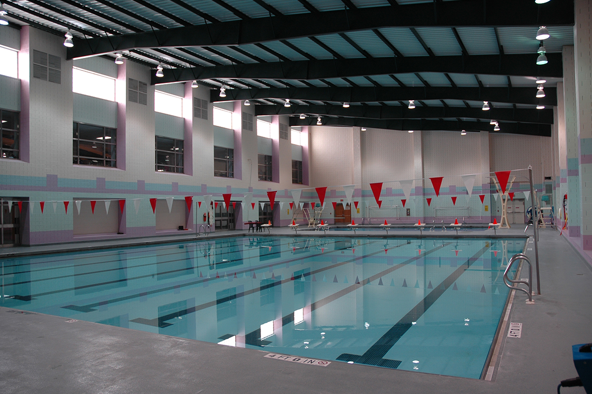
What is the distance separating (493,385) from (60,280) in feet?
28.4

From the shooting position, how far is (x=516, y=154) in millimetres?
23625

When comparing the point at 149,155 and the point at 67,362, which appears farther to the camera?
the point at 149,155

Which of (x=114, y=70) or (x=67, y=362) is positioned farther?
(x=114, y=70)

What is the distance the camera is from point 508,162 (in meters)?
23.9

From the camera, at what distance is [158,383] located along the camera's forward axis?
2.74 m

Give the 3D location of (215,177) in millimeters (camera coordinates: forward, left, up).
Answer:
(21247, 4440, 1047)

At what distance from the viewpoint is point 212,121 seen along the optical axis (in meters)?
21.0

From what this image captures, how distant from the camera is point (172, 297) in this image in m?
6.70

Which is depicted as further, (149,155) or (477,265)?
(149,155)

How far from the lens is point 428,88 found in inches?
601

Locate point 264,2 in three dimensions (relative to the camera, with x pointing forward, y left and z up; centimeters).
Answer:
(979, 79, 491)

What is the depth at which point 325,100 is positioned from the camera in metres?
16.8

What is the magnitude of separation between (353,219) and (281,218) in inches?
208

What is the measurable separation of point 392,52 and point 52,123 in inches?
484

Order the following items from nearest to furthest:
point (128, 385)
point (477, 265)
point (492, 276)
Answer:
point (128, 385), point (492, 276), point (477, 265)

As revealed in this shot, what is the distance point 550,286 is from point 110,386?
6.06 m

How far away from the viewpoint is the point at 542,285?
5.98 metres

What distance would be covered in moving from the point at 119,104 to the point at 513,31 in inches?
585

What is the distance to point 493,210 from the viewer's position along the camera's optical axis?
24.2 meters

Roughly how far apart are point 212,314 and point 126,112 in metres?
14.0

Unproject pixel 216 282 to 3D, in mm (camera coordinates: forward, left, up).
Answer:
(8030, 1647, -1762)

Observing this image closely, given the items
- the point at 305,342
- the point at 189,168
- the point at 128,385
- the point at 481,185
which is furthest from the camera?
the point at 481,185
